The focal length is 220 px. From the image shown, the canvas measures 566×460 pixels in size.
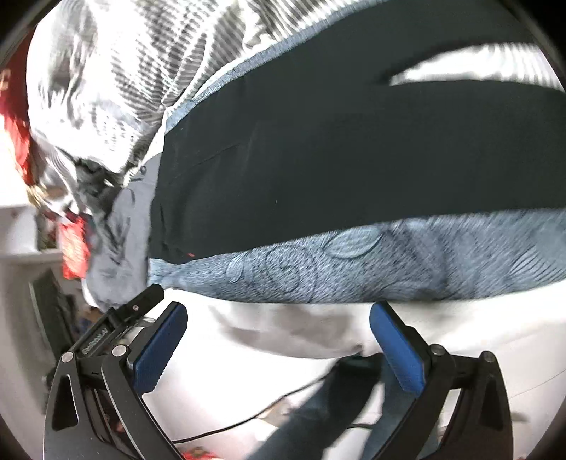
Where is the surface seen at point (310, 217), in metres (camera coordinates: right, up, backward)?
(0.027, 0.020, -0.188)

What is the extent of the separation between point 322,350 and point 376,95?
0.243 meters

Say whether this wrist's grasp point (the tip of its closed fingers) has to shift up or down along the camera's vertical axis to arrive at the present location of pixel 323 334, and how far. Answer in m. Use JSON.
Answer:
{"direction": "down", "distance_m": 0.051}

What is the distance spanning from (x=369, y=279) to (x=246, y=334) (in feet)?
0.515

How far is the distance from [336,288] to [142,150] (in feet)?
2.031

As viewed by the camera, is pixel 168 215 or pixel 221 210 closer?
pixel 221 210

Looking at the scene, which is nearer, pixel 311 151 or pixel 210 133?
pixel 311 151

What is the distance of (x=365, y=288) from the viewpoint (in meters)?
0.162

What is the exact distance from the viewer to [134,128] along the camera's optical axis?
1.308 feet

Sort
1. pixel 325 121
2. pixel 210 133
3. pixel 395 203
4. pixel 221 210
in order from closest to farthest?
1. pixel 395 203
2. pixel 325 121
3. pixel 221 210
4. pixel 210 133

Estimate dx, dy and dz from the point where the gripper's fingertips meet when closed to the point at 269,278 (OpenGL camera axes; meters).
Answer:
(-0.011, -0.001, -0.082)

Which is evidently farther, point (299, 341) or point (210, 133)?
point (210, 133)

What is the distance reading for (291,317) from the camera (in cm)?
20.4

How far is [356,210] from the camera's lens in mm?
164

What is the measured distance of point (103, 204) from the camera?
0.584 meters

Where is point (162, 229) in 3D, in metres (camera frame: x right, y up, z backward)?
(-0.203, 0.020, -0.339)

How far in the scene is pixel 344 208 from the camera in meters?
0.170

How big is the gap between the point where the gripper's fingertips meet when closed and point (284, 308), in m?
0.084

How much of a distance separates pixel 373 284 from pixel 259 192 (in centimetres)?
14.1

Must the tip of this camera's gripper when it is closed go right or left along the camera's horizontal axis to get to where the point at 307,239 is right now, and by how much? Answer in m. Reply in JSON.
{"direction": "right", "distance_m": 0.024}

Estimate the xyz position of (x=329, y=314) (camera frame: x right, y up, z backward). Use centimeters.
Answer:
(4.5, -6.5, -18.2)

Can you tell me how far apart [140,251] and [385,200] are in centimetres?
47.5

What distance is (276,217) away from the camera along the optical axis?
0.207 m

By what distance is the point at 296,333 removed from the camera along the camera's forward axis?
0.664ft

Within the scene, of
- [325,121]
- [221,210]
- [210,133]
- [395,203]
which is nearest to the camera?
[395,203]

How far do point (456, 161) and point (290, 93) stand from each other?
0.192 metres

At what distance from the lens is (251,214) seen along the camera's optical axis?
0.735 ft
